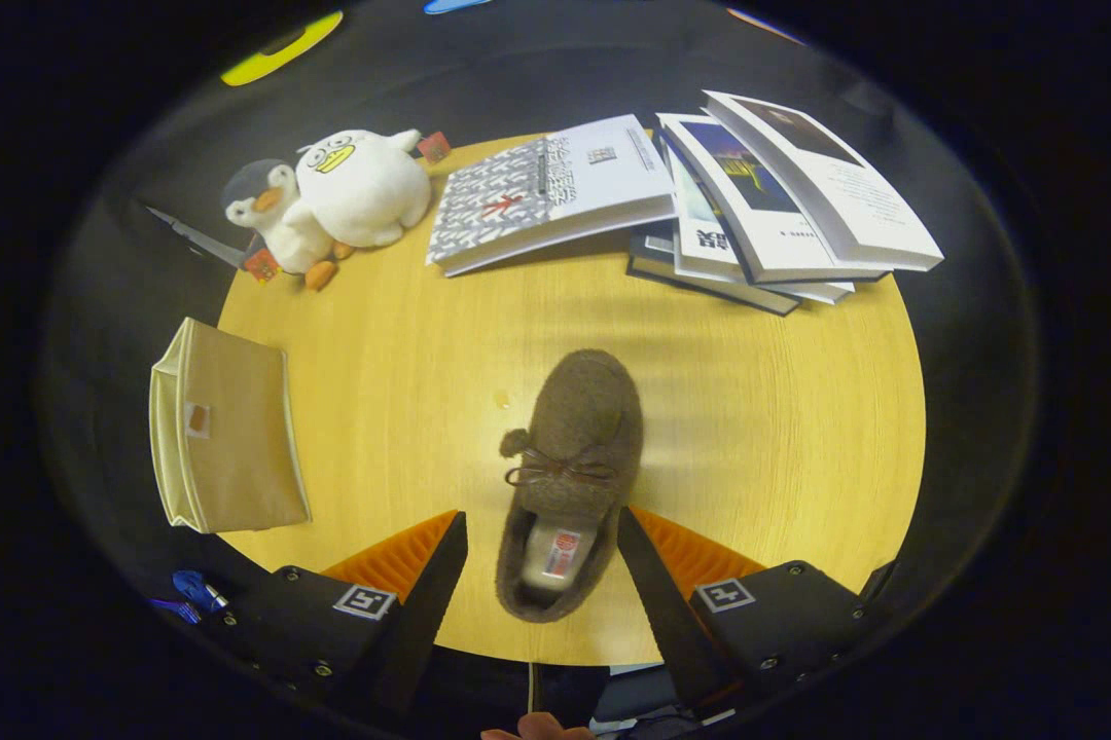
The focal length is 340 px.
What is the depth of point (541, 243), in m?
0.28
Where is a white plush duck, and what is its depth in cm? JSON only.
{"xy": [363, 183], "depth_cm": 27.0}
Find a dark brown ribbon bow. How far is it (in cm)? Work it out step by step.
Location: (542, 469)
Edge pixels: (517, 466), (610, 466)
Apparent size = 610 - 517 = 93 px
Actual size: about 6.3 cm
Distance from the camera = focal length * actual size / apparent size = 340 * 6.3 / 93 = 23.0 cm
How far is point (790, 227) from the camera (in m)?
0.17
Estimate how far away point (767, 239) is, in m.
0.17
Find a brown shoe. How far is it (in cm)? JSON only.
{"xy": [578, 445], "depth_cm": 21.4}
